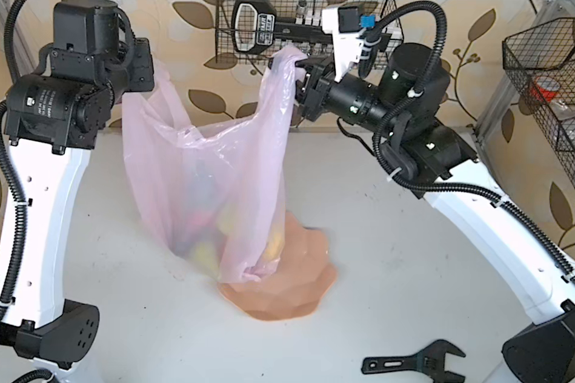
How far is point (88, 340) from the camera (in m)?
0.518
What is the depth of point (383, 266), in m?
0.965
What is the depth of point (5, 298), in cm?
42.7
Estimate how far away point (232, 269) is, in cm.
74.3
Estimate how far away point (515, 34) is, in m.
0.850
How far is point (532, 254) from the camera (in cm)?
46.4
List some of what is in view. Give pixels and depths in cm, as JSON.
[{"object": "black adjustable wrench", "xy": [431, 358], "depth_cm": 83.4}]
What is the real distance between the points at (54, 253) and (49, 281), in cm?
2.8
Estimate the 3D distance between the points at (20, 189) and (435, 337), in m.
0.781
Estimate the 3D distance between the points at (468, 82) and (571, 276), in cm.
80.8
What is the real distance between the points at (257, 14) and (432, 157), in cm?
46.4
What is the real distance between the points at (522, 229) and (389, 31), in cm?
48.8
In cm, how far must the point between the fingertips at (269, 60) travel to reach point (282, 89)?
5.3
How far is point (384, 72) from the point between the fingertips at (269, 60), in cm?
17.2
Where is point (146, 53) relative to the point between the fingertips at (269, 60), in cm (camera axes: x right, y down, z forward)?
-16.3, 0.5, -5.7
